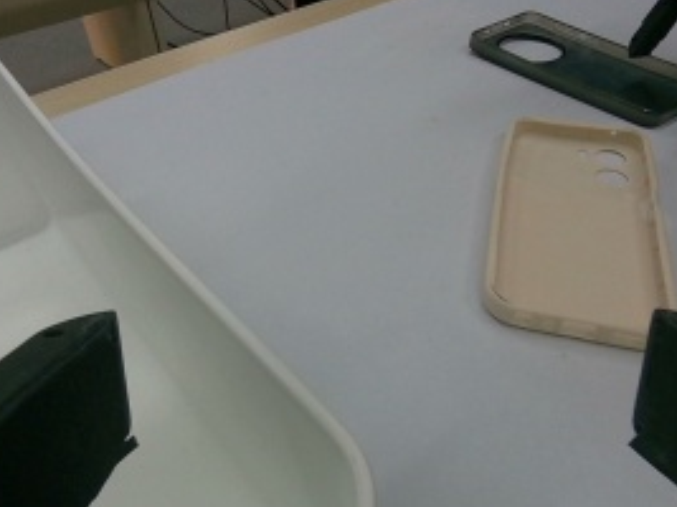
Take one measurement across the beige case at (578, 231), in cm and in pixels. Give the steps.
True size ~ 8.4 cm
Edges: (493, 220), (666, 244)
Size in the image = sqrt((666 - 493)**2 + (244 - 220)**2) = 175 px
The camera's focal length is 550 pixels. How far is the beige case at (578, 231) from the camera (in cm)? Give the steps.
Distance = focal length * true size / size in the image = 550 * 8.4 / 175 = 26.4 cm
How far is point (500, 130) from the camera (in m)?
0.357
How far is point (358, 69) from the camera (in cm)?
42.6
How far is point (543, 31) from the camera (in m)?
0.456
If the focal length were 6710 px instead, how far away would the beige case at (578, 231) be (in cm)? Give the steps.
Distance = focal length * true size / size in the image = 6710 * 8.4 / 175 = 322.1 cm
